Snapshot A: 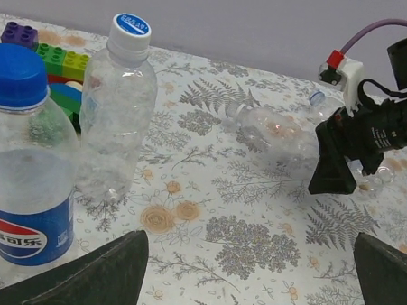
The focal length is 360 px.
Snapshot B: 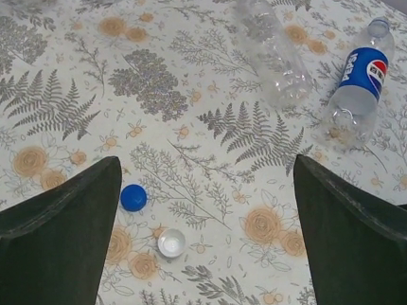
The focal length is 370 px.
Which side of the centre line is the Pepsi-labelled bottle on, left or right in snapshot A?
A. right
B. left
B.
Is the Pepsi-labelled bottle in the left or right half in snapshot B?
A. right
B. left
A.
